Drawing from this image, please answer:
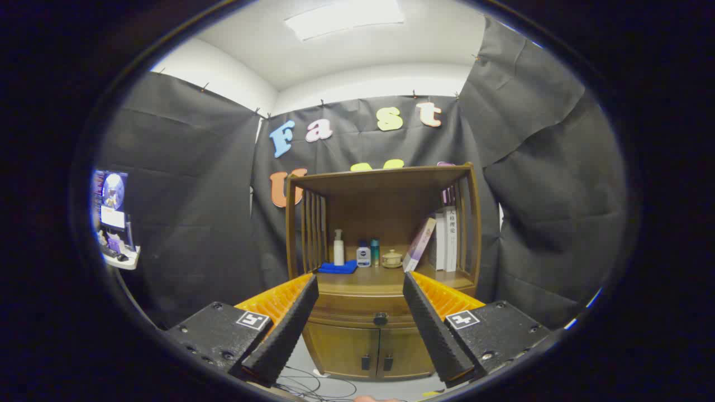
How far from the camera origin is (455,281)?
438 mm

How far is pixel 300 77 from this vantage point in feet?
6.63

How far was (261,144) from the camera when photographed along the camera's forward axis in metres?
1.25

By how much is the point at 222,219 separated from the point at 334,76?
8.408 ft

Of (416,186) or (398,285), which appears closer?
(398,285)

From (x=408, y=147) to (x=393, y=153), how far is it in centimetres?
12.0

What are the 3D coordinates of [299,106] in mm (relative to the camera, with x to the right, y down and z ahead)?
(-617, -1089, 1441)

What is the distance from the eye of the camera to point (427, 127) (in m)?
1.16

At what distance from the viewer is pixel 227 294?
0.75 metres

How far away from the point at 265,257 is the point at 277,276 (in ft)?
0.59

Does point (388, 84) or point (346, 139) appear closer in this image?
point (346, 139)

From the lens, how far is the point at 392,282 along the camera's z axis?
0.51 metres

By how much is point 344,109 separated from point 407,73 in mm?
1373

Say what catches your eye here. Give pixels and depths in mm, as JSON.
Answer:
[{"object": "jar", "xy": [392, 258], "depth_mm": 673}, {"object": "blue cloth", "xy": [338, 268], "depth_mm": 643}]

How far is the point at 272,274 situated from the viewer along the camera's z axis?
1072mm

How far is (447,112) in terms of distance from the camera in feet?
3.82

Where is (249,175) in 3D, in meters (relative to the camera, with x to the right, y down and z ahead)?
(-0.851, -0.248, 1.151)

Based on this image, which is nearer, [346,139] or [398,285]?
[398,285]
